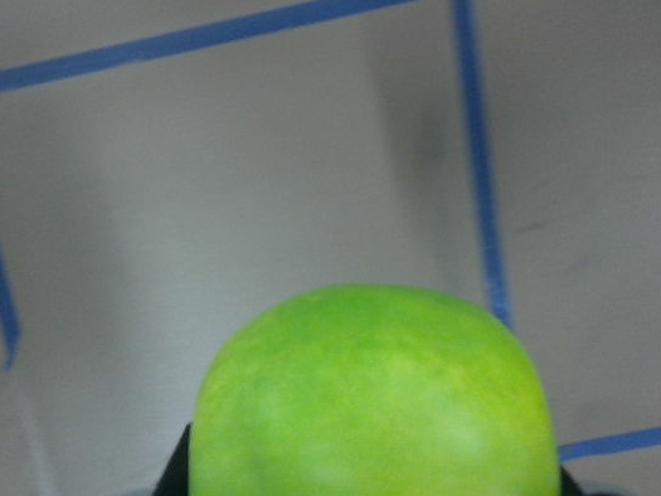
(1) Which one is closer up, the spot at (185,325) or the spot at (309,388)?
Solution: the spot at (309,388)
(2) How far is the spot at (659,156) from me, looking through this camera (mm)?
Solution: 304 mm
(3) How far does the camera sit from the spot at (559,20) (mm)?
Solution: 292 mm
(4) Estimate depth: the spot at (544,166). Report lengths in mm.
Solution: 304 mm
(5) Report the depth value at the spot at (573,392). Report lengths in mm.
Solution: 328 mm
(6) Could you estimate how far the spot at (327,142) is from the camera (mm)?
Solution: 297 mm
